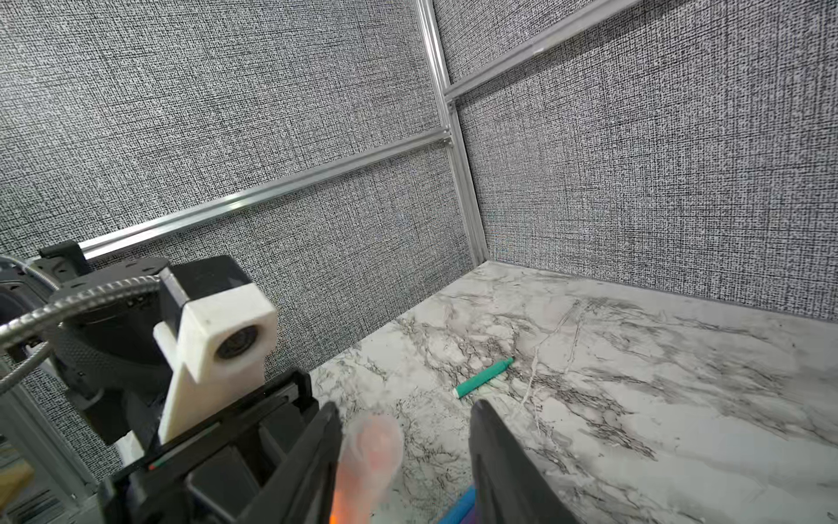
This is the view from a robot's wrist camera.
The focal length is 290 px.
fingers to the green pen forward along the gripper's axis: 28.2 cm
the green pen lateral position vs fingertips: right by 12.2 cm
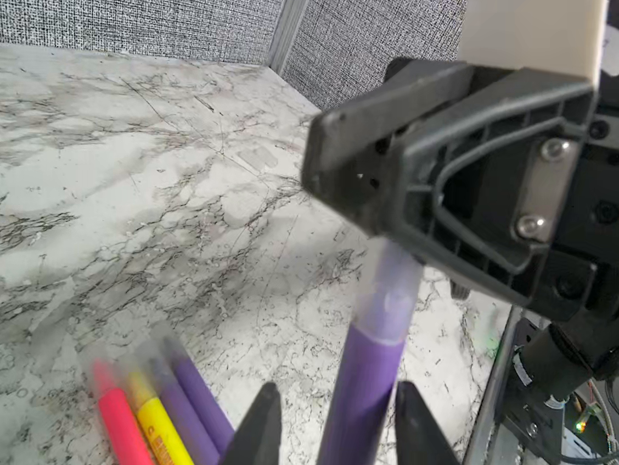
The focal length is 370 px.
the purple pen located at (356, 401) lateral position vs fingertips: right by 0.5 cm
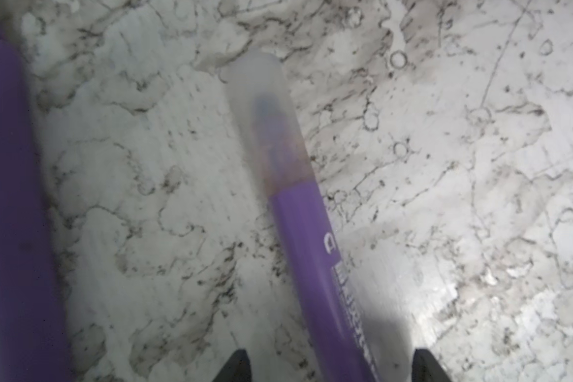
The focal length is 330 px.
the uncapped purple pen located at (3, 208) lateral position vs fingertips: left by 8.6 cm
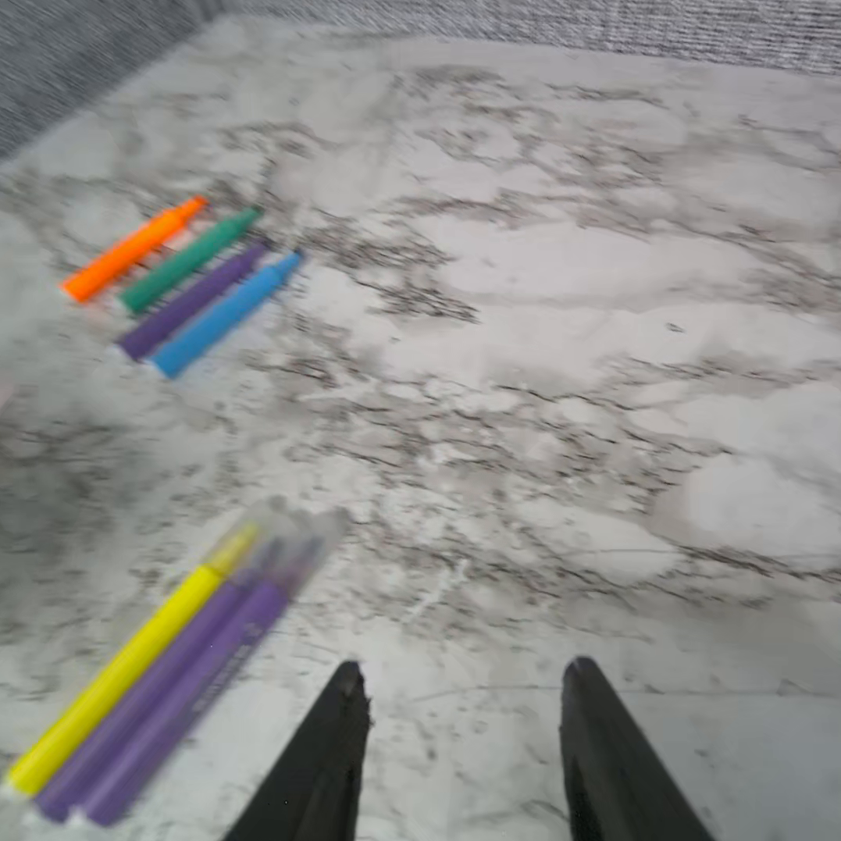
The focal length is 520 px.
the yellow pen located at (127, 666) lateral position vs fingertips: left by 14.2 cm
